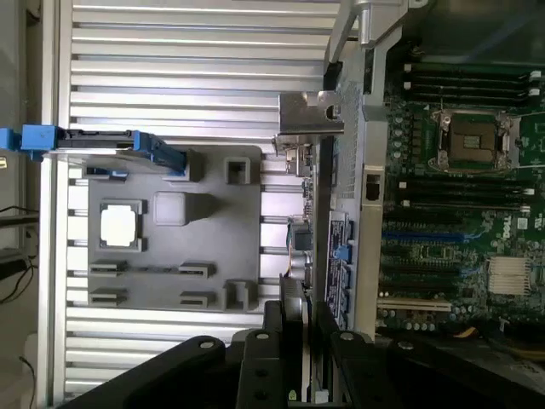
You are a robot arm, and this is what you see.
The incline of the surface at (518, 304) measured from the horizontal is 3°.
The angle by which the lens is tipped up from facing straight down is 2°.
